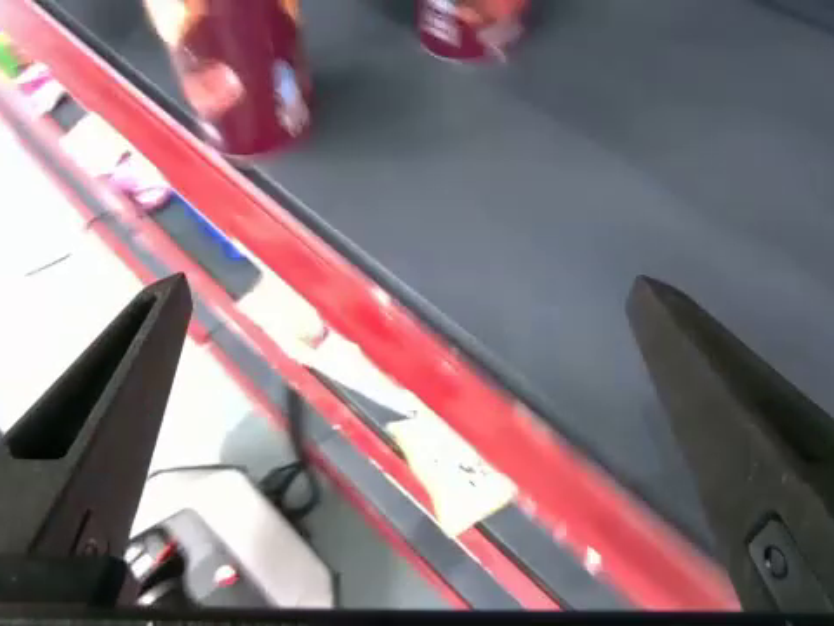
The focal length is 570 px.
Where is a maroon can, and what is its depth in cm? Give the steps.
Position in the image: (471, 28)
Opposite edges: (419, 30), (522, 30)
Apparent span = 522 - 419 = 103 px
True span ≈ 5.7 cm
Distance from the camera = focal length × true span / apparent span = 570 × 5.7 / 103 = 31.5 cm
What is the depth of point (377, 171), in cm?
28.5
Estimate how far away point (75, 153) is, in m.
0.862
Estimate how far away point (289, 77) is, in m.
0.255
